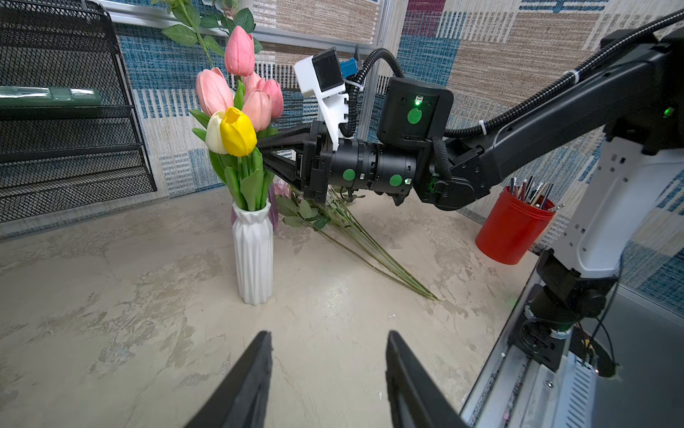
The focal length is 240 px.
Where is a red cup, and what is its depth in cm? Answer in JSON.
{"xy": [516, 223], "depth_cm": 55.1}
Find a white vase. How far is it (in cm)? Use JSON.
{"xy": [253, 228], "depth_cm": 33.9}
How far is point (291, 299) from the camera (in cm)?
43.8
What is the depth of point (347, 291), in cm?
46.9
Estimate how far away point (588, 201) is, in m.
0.355
